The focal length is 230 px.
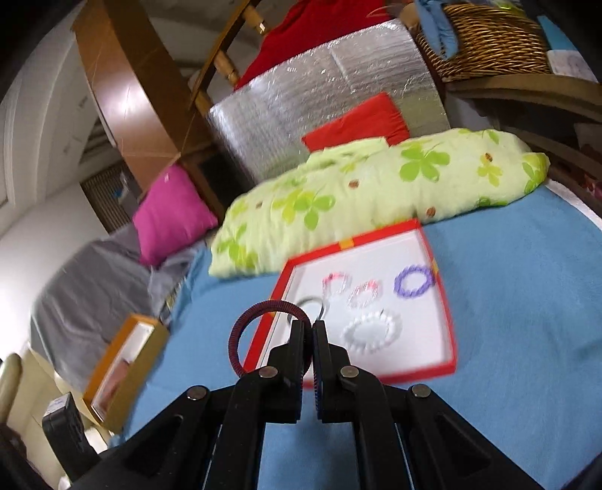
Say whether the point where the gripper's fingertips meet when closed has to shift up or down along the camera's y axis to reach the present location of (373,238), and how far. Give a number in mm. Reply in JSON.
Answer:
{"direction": "up", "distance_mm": 86}

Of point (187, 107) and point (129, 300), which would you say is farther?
point (187, 107)

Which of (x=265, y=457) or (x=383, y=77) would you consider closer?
(x=265, y=457)

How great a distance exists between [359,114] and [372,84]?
0.15 m

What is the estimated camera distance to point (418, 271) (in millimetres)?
302

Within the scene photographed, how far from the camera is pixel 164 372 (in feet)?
1.39

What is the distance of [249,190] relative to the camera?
110.3cm

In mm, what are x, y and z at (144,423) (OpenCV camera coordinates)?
(-338, 330, 310)

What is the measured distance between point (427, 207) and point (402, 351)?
245 millimetres

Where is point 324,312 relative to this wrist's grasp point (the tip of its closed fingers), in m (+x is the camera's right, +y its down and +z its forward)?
(0.028, 0.032, 0.210)

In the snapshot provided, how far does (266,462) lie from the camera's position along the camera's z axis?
19.1 centimetres

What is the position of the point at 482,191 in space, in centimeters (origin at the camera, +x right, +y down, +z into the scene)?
(30.7, -12.9, 29.9)

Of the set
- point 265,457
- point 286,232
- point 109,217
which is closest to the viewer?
point 265,457

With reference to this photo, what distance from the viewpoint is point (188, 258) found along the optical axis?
2.594ft

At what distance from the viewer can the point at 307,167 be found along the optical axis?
0.74 meters

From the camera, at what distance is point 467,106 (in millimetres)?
618

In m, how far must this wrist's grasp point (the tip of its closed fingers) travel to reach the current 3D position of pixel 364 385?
0.06

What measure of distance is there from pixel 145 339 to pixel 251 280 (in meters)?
0.41

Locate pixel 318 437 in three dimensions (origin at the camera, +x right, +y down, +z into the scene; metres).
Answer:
(0.014, 0.182, 0.196)

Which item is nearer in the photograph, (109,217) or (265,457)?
(265,457)

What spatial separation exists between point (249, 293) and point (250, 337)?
0.463 feet

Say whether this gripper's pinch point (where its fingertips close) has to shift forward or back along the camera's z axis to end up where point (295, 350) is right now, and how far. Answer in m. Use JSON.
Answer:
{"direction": "back", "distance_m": 0.029}

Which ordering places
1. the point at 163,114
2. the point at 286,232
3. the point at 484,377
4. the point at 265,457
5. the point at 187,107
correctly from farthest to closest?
the point at 187,107, the point at 163,114, the point at 286,232, the point at 265,457, the point at 484,377

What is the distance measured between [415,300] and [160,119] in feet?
3.79

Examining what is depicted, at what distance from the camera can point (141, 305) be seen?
68.2 centimetres

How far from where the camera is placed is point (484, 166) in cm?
29.3

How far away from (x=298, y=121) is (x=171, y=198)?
0.62 meters
